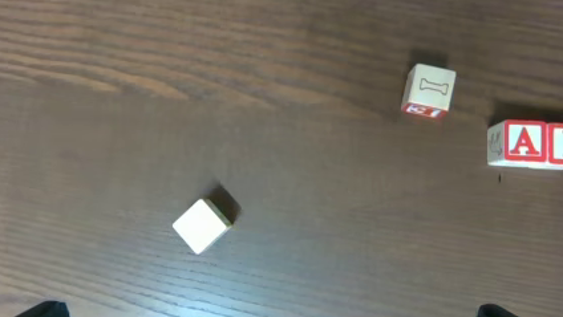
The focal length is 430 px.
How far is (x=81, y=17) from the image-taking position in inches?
14.75

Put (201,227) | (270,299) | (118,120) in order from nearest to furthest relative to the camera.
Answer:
(201,227) < (270,299) < (118,120)

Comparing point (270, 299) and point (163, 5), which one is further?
point (163, 5)

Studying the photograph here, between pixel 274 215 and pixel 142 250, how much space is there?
11.2 centimetres

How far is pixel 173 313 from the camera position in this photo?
34.1cm

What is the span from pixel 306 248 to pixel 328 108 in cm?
11.4

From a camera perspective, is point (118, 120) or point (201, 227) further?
point (118, 120)

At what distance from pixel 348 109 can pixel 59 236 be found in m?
0.263

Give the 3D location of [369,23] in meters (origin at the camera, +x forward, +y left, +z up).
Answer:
(0.359, -0.072, 0.111)

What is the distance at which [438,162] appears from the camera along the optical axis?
13.50 inches

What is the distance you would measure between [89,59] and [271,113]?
0.166 m

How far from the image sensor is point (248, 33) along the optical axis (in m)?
0.364

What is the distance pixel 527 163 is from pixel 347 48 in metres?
0.162

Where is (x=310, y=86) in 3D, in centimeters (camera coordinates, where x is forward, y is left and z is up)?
(35.6, -2.3, 5.8)

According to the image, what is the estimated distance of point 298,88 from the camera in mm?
356

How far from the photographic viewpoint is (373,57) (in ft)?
1.167

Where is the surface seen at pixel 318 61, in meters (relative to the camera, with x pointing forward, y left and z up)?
(0.358, -0.030, 0.079)

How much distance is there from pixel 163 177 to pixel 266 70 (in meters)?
0.122

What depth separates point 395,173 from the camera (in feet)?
1.128

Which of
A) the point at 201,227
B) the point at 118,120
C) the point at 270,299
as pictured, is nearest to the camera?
the point at 201,227

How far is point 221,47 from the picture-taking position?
36.4cm

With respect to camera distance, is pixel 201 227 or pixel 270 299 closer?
pixel 201 227

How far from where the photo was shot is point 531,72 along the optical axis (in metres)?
0.347
